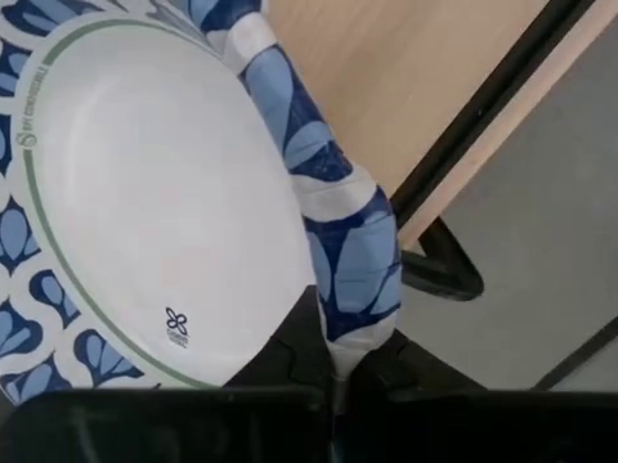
Tell me if the spot at pixel (x=374, y=151) is beyond 50 cm from the camera.
no
In this photo, does the spot at pixel (x=586, y=215) lie less than 70 cm from the point the shot was taken from?
no
Tell me if the spot at pixel (x=504, y=199) is nearer to the camera than 50 cm.
no
Based on this photo, what's the distance between the spot at pixel (x=484, y=59) and the spot at pixel (x=491, y=185)?
91.3 cm
What's the depth to the spot at pixel (x=484, y=59)?
22.6 cm
